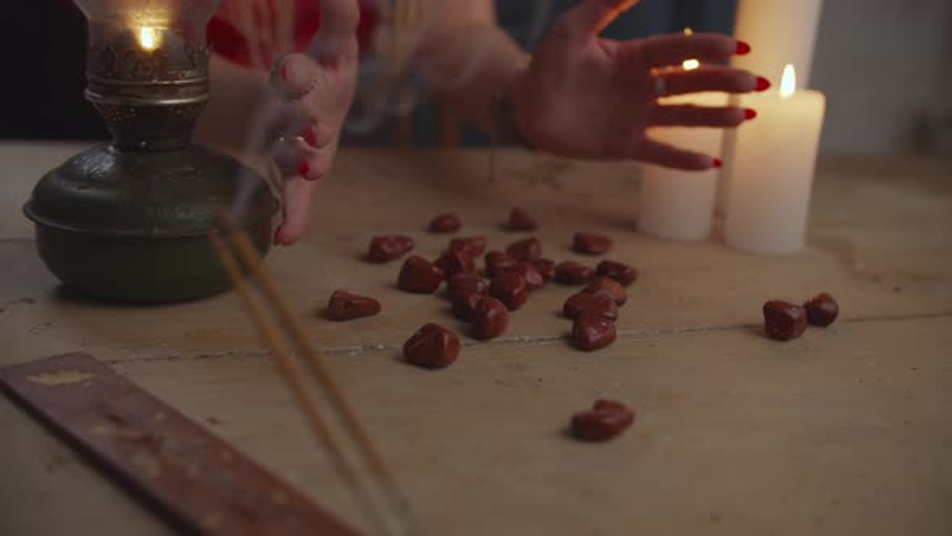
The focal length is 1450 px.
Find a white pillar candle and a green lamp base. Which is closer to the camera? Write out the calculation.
White pillar candle: at (775, 170), depth ≈ 99.4 cm
Green lamp base: at (144, 220), depth ≈ 80.1 cm
Compare the depths: 80.1 < 99.4
Closer: green lamp base
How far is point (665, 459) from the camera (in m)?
0.692
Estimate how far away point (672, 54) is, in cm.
99.1
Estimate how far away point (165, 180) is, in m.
0.814
